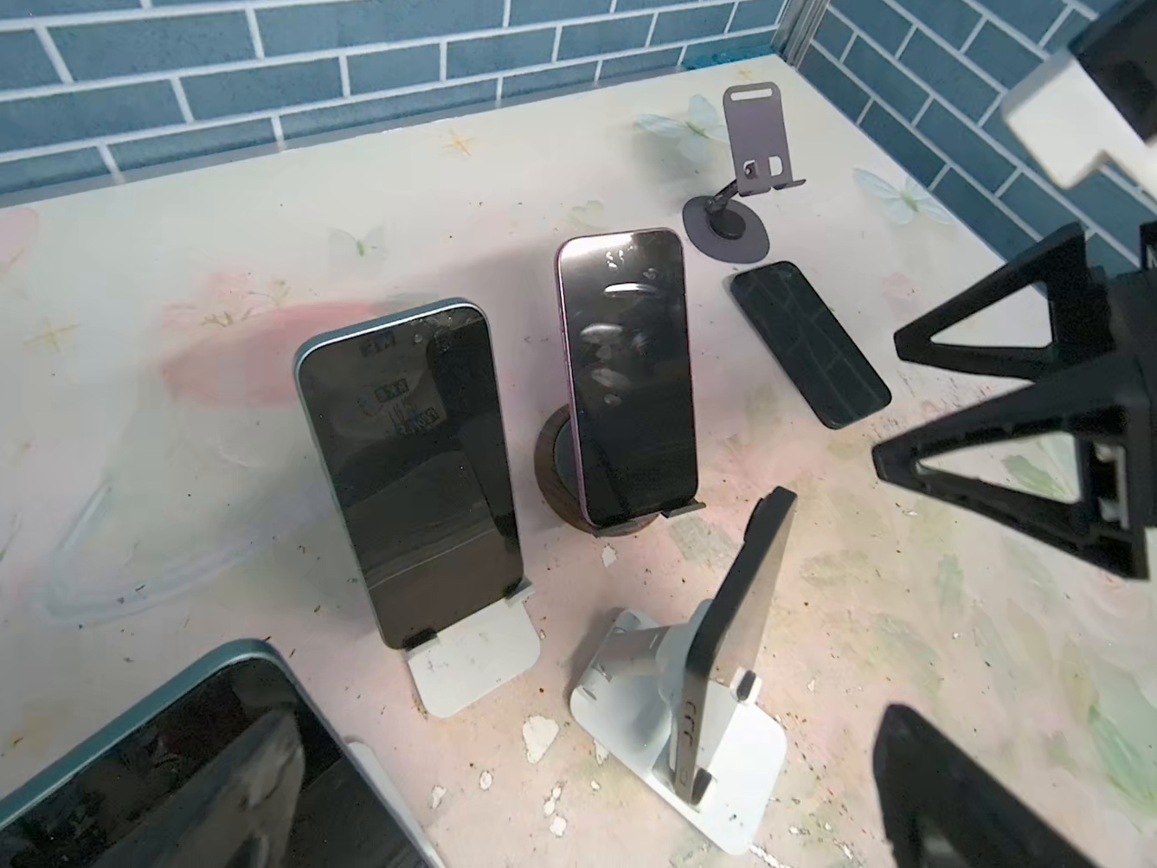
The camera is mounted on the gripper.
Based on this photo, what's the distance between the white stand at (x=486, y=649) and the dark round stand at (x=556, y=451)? 11.6 centimeters
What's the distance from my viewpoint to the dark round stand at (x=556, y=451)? 37.3 centimeters
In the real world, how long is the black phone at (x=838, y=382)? 14.4 centimeters
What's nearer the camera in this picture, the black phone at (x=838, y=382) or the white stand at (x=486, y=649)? The white stand
